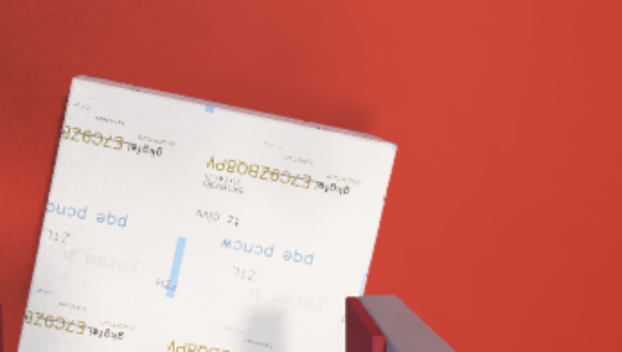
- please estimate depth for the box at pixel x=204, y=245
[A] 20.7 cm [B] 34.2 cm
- A
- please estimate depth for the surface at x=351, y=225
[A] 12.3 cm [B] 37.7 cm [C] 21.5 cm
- C
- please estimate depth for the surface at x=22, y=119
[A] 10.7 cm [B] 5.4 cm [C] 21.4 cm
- C
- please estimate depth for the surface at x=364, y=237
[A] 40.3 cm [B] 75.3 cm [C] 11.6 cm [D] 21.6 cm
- D
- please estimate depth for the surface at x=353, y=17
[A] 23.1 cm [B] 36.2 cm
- A
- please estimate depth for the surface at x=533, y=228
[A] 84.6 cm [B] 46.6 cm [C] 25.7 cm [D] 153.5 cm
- C
